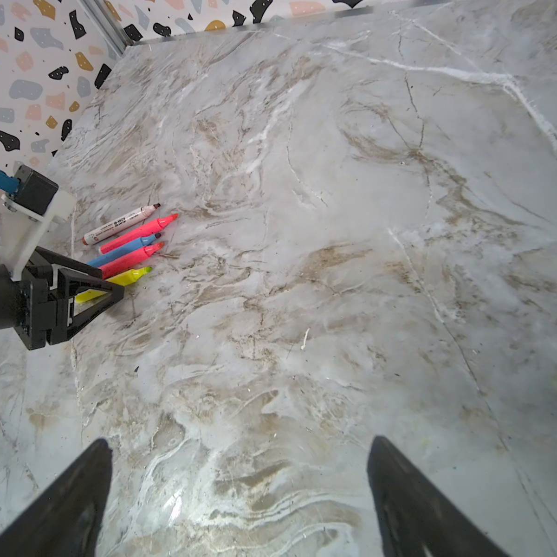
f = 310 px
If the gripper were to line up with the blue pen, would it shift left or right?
Left

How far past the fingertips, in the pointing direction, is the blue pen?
12.1 in

